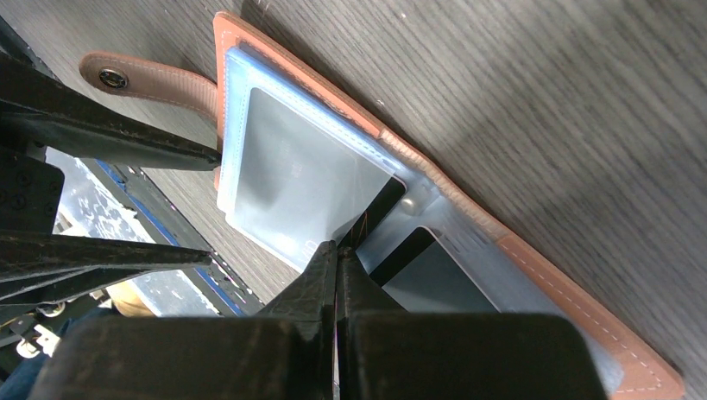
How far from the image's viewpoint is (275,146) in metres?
0.124

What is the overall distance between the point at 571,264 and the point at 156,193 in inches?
10.41

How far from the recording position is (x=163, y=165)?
15.9 cm

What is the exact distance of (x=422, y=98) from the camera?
3.66 inches

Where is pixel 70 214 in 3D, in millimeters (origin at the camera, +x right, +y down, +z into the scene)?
(-475, 25, 609)

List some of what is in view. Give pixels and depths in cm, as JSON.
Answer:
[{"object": "dark credit card", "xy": [382, 206], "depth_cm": 11.7}, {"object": "light-blue pocket", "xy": [286, 176], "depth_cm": 13.3}]

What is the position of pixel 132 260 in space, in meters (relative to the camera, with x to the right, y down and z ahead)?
(-0.079, 0.021, 0.130)

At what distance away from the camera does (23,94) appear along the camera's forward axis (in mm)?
119

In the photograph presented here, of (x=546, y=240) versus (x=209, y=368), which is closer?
(x=209, y=368)

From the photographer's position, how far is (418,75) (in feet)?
0.297

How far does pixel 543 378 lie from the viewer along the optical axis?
3.1 cm

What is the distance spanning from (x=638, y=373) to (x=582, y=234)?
42 mm

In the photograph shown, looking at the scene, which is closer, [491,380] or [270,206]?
[491,380]

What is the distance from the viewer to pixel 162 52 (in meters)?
0.154

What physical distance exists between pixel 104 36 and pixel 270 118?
125 millimetres

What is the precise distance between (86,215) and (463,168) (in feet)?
1.886

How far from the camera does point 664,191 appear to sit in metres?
0.073

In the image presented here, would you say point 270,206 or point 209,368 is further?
point 270,206
